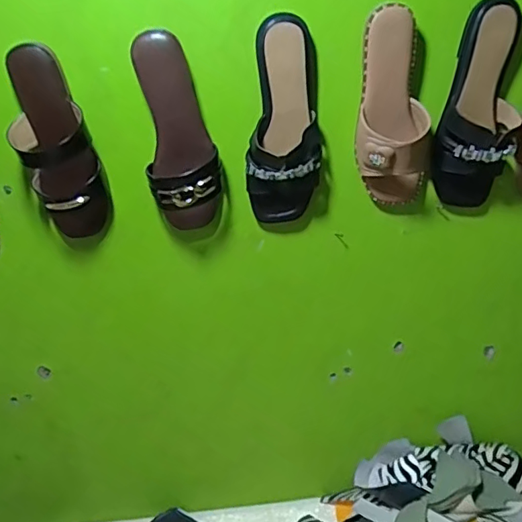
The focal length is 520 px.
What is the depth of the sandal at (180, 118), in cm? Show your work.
Edges: (147, 30), (201, 229)
Real size: about 25.8 cm
Size in pixels = sqrt((201 - 147)^2 + (229 - 30)^2) = 206 px
Depth = focal length * real size / size in pixels = 520 * 25.8 / 206 = 65.1 cm
